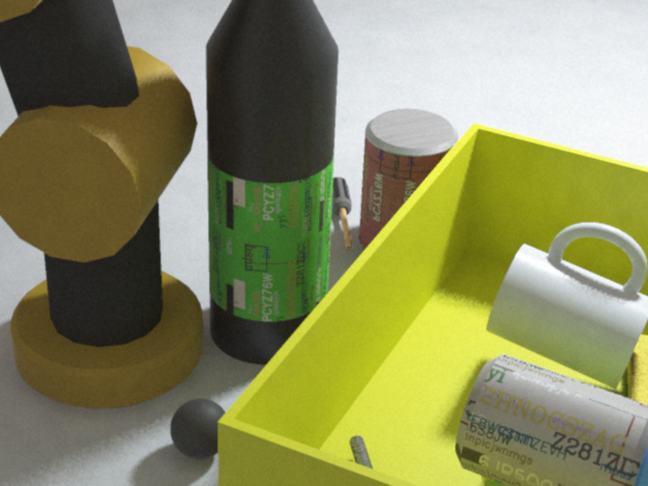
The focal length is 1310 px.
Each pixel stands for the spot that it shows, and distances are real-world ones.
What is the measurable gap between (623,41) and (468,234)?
486mm

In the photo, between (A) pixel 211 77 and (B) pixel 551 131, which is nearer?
(A) pixel 211 77

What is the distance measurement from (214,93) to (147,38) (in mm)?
586

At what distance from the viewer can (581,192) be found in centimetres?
100.5

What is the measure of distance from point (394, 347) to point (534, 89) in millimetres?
471

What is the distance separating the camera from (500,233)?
1.058m

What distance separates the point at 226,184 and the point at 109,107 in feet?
0.338

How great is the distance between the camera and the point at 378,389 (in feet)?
3.062

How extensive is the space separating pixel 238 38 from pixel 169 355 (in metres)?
0.229

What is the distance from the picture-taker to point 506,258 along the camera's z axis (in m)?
1.067

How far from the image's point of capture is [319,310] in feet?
2.665

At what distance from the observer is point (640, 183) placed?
97.9 centimetres

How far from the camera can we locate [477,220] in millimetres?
1061

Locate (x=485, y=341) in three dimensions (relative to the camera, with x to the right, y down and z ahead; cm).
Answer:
(12.2, 7.4, 98.4)

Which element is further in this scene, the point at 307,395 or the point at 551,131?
the point at 551,131

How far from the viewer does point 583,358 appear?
0.890 meters

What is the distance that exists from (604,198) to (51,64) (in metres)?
0.437

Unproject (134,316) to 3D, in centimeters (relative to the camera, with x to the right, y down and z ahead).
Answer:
(-13.1, 5.1, 90.7)

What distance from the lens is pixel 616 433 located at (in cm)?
69.9

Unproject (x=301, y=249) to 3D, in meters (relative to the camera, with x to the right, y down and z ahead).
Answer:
(-0.016, 0.004, 0.907)
